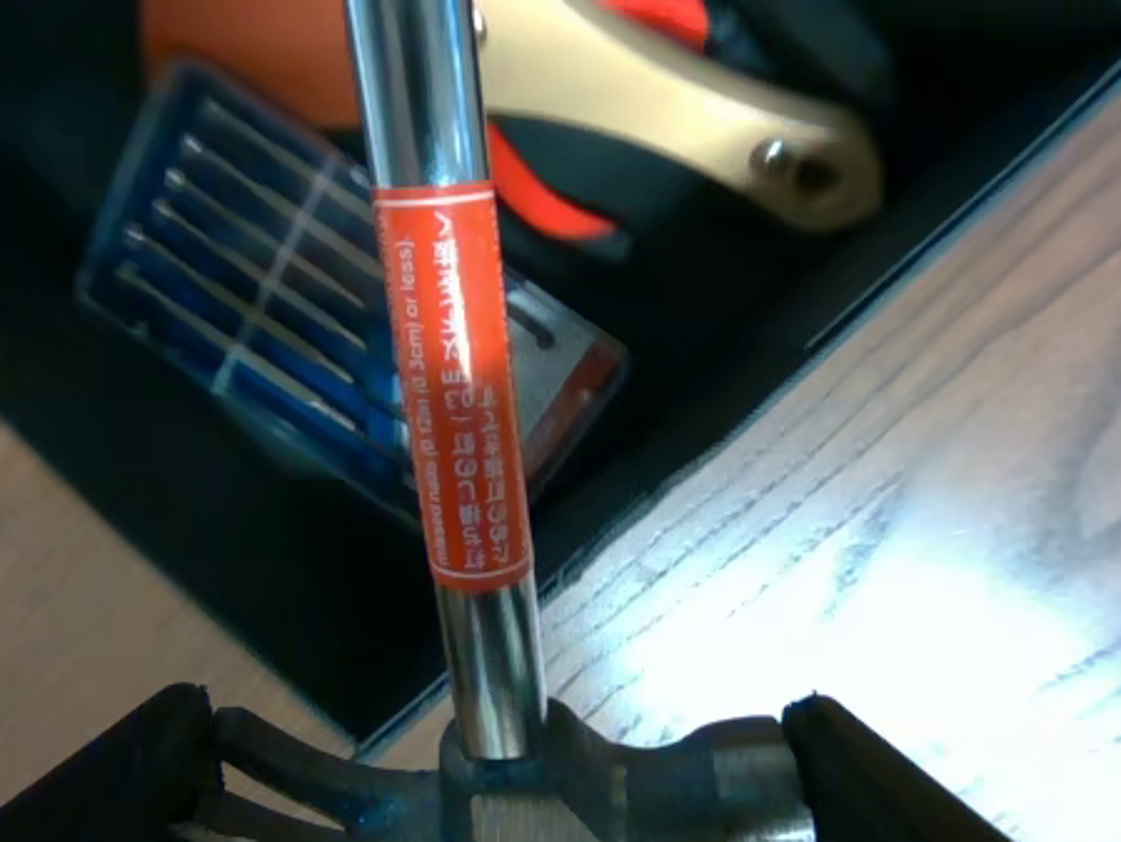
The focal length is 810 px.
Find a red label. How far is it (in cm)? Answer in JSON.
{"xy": [435, 221], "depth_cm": 6.8}
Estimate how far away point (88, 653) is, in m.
0.243
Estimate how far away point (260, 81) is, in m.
0.192
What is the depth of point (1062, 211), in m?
0.206
